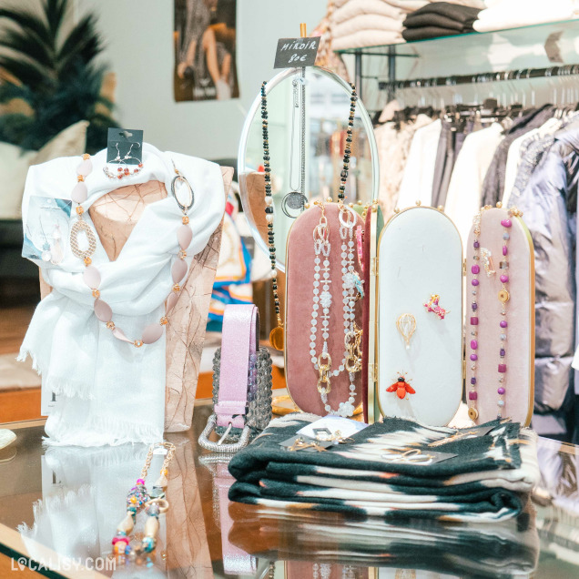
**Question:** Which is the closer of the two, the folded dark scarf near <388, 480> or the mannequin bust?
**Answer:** folded dark scarf

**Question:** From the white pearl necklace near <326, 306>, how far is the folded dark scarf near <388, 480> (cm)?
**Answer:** 35

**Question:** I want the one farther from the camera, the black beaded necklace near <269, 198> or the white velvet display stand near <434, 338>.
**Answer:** black beaded necklace

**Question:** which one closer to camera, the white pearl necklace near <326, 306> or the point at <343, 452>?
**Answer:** point at <343, 452>

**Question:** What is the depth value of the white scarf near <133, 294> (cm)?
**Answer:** 153

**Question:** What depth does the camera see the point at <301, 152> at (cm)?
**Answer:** 182

